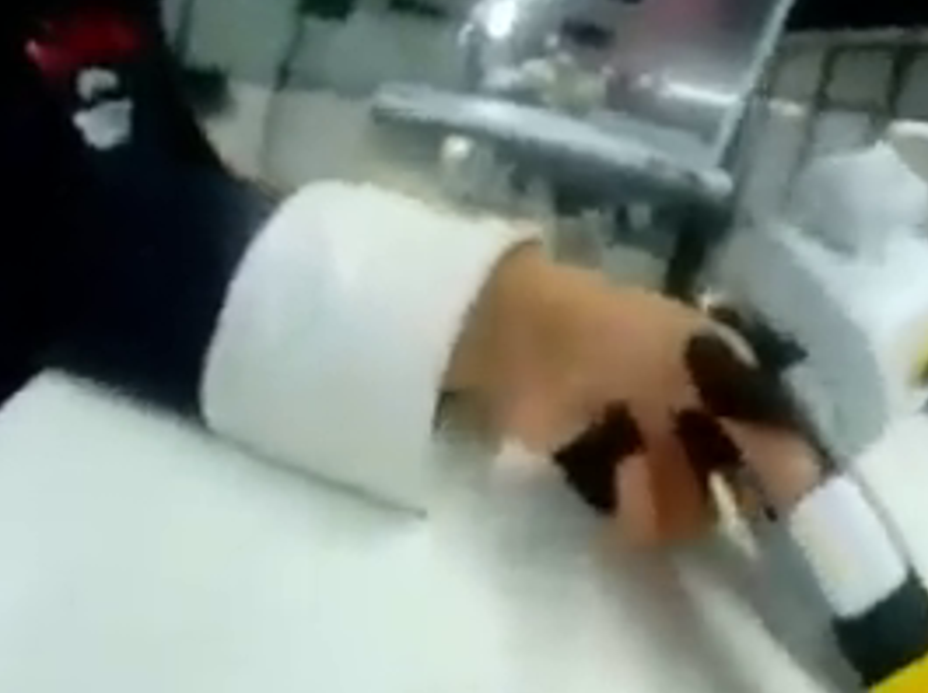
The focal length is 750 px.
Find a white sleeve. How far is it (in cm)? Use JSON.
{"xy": [358, 278], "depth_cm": 21.6}
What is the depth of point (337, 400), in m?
0.214
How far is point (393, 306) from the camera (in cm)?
21.1
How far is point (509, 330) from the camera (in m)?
0.249
